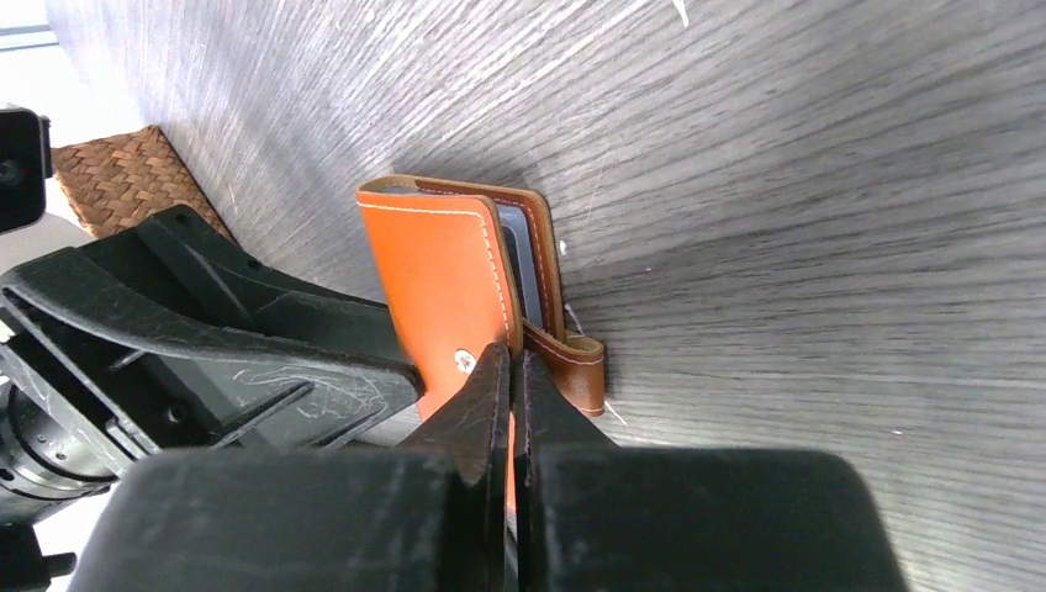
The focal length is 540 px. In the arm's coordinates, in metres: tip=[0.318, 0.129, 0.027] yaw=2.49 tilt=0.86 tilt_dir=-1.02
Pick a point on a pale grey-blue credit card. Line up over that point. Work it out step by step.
Pale grey-blue credit card: at (526, 265)
Where the gripper would land: (555, 334)
Gap right in the image ≈ -0.004 m
Gap up in the image ≈ 0.026 m
Image right, in the arm's axes = (cos(yaw), sin(yaw)) = (cos(2.49), sin(2.49)) = (-0.795, 0.606)
Image up, in the arm's axes = (-sin(yaw), cos(yaw)) = (-0.606, -0.795)
Move = gap right × image right + gap up × image up = -0.004 × (-0.795, 0.606) + 0.026 × (-0.606, -0.795) = (-0.013, -0.023) m
Goal = tip + move = (0.318, 0.129) + (-0.013, -0.023) = (0.305, 0.106) m
Length of the move = √((-0.013)² + (-0.023)²) = 0.026 m
Lined up already (within 0.02 m)? 0.026 ≥ 0.02, so no
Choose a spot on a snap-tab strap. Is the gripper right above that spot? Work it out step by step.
Snap-tab strap: at (577, 359)
Where the gripper would land: (555, 334)
Gap right in the image ≈ 0.017 m
Gap up in the image ≈ 0.006 m (as if seen from straight overhead; perspective puts the point's pixel below the landing spot)
Image right, in the arm's axes = (cos(yaw), sin(yaw)) = (cos(2.49), sin(2.49)) = (-0.795, 0.606)
Image up, in the arm's axes = (-sin(yaw), cos(yaw)) = (-0.606, -0.795)
Move = gap right × image right + gap up × image up = 0.017 × (-0.795, 0.606) + 0.006 × (-0.606, -0.795) = (-0.017, 0.006) m
Goal = tip + move = (0.318, 0.129) + (-0.017, 0.006) = (0.301, 0.135) m
Length of the move = √((-0.017)² + 0.006²) = 0.018 m
Lined up (within 0.02 m)? 0.018 < 0.02, so yes
